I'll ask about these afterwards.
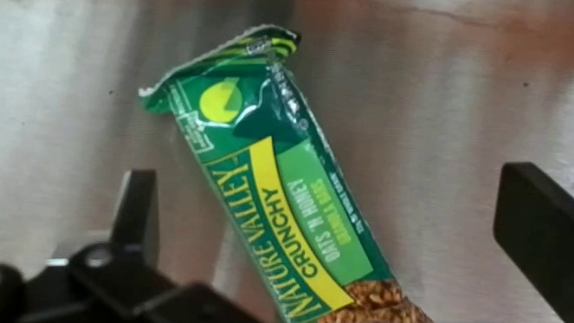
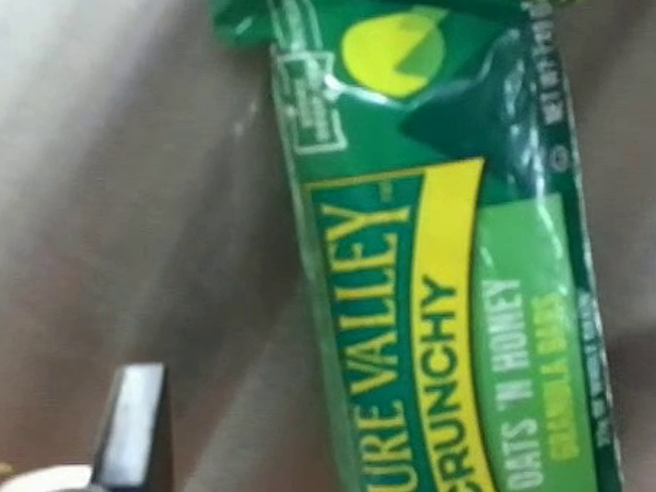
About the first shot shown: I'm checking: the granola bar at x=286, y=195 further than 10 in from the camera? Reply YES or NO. NO
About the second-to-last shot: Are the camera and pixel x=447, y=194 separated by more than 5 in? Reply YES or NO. YES
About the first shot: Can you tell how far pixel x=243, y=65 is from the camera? about 7.8 in
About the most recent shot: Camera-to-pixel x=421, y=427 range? about 6.0 in
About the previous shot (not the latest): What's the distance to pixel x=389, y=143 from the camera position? about 9.1 in
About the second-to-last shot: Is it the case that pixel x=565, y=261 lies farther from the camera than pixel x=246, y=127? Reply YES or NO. NO
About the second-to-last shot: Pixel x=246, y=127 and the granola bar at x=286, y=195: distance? about 1.0 in
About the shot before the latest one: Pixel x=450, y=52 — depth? about 8.8 in
